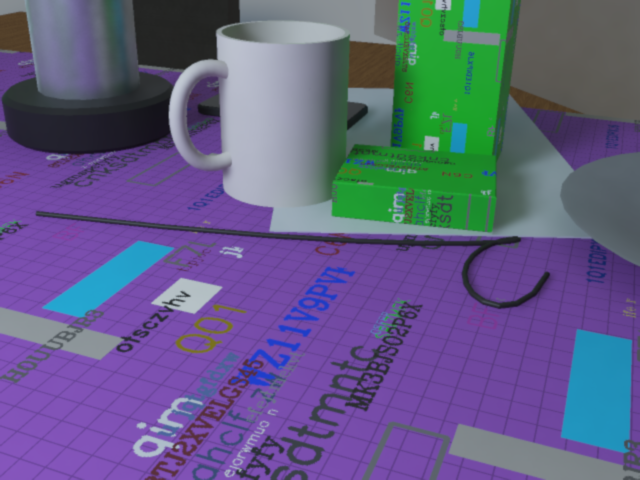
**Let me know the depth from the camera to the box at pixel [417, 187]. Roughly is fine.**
Roughly 0.44 m.

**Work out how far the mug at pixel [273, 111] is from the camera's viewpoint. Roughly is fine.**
Roughly 0.44 m.

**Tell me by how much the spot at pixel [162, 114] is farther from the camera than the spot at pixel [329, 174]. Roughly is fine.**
Roughly 0.11 m.

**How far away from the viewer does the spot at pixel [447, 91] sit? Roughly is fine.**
Roughly 0.50 m.

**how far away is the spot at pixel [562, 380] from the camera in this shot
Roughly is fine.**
Roughly 0.31 m.

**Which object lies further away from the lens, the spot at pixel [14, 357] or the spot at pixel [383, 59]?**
The spot at pixel [383, 59].

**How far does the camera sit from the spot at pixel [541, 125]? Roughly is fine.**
Roughly 0.64 m.

